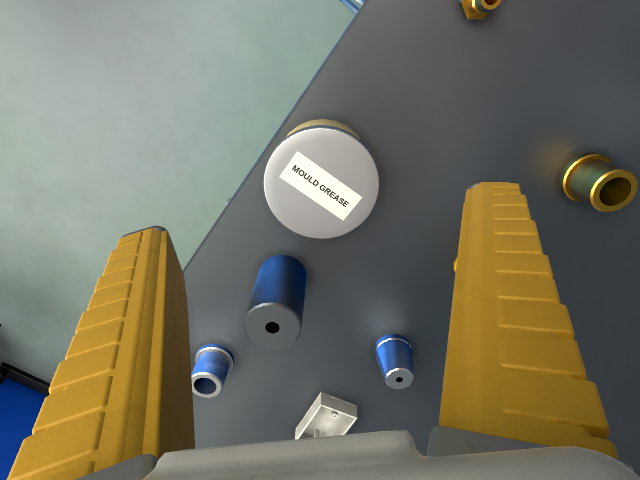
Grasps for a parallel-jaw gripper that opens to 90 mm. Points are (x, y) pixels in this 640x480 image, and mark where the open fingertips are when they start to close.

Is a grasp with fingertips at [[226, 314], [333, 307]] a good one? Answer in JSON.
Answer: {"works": true}

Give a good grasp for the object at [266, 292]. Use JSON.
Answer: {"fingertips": [[236, 293], [318, 308]]}

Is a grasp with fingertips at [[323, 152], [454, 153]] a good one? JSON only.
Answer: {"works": false, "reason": "finger_hits_object"}

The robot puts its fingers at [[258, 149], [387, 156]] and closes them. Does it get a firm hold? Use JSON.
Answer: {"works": true}

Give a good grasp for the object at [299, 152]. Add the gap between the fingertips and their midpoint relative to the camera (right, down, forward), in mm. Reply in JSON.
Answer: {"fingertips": [[256, 168], [385, 176]], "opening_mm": 90, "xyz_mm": [1, -47, 274]}

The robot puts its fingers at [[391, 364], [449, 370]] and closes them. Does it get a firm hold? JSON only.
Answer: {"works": false, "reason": "finger_hits_object"}

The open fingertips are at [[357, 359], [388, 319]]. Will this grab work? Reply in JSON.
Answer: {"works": false, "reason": "slips"}

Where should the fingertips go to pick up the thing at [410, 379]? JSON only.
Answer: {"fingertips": [[363, 356], [421, 345]]}

